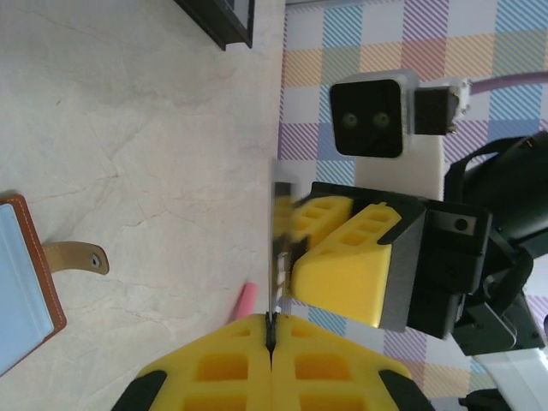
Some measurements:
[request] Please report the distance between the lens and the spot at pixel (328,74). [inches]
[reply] That's 31.0 in.
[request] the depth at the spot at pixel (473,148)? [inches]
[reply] It's 27.3 in away.
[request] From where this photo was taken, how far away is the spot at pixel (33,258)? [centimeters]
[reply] Around 22.0 cm.
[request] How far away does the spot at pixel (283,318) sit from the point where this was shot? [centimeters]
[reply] 8.6 cm.
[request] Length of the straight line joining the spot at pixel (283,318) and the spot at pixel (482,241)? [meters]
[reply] They're about 0.124 m apart.
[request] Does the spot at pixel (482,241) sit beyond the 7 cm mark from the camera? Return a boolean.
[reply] True
